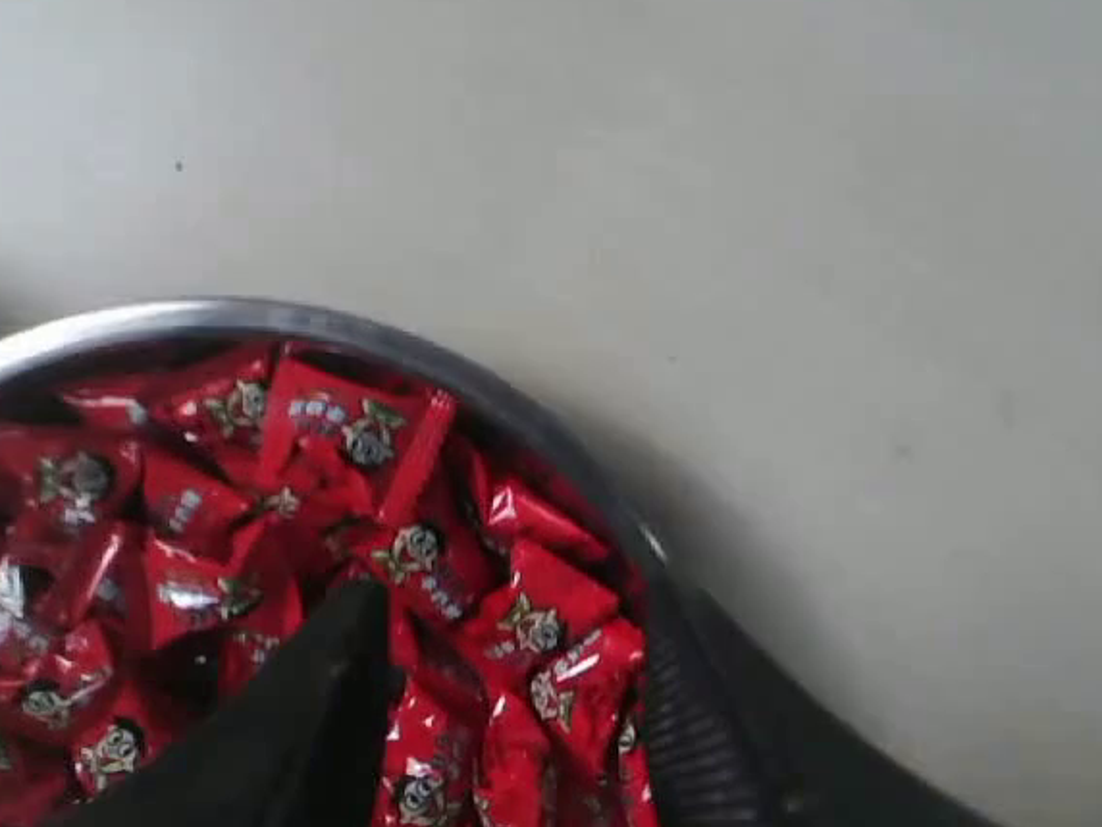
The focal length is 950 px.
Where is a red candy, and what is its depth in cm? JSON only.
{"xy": [578, 689], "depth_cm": 21.8}
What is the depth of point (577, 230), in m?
0.237
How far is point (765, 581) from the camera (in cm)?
23.3
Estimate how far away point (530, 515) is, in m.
0.216
